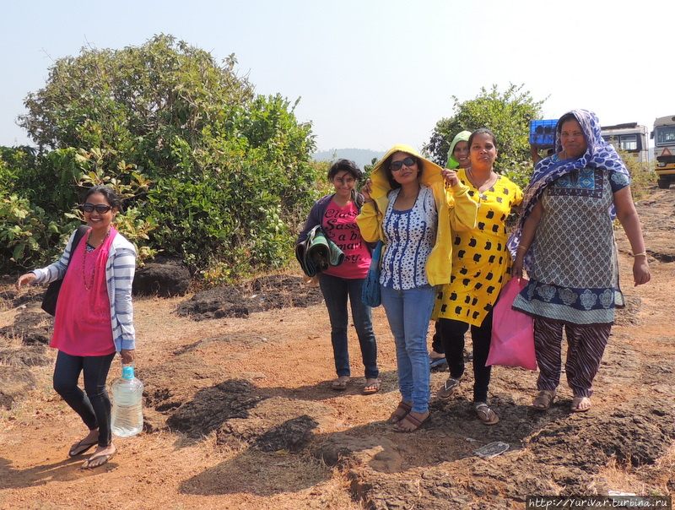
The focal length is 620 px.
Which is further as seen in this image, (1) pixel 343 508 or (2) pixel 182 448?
(2) pixel 182 448

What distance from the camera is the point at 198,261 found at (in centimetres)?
873

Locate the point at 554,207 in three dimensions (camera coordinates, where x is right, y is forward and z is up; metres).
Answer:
(1.24, 3.54, 0.27)

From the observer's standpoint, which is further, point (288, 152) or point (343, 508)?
point (288, 152)

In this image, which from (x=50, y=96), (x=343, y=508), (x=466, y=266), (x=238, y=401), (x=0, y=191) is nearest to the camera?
(x=343, y=508)

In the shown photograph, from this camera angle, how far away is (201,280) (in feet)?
28.3

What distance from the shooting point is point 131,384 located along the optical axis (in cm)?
357

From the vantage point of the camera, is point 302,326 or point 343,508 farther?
point 302,326

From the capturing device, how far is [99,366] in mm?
3457

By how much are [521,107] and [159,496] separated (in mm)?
9782

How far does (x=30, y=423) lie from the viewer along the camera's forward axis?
14.4 ft

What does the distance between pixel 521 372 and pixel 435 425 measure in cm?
111

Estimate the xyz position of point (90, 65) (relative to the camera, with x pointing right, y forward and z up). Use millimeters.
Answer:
(-4816, 12070, 3696)

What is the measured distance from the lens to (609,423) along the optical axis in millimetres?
3395

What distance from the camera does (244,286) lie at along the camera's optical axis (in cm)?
812

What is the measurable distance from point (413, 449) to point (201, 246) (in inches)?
236

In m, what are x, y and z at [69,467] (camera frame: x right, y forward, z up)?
(-1.58, 3.65, -1.25)

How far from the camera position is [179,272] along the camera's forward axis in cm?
820

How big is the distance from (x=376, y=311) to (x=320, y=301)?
0.91 metres

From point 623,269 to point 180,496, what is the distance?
7.19 meters

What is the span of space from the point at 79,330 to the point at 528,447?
8.33ft

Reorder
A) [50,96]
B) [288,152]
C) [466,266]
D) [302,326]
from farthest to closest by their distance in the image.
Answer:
[50,96]
[288,152]
[302,326]
[466,266]

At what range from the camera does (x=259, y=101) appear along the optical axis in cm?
992
